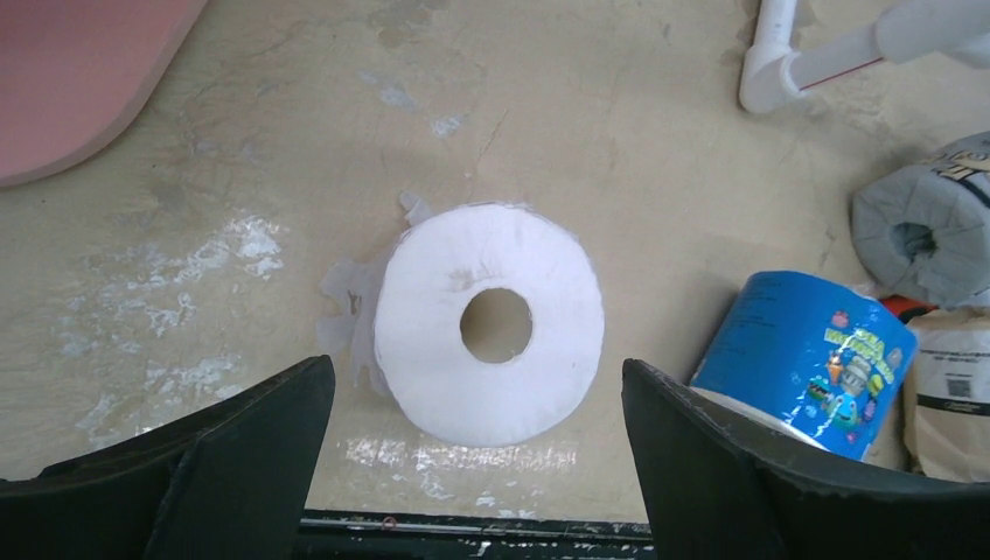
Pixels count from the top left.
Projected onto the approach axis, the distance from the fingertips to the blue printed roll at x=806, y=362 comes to 8.6cm.
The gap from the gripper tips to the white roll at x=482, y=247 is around 8.8cm.
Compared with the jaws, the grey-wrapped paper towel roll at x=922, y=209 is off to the right.
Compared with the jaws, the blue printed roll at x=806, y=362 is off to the right.
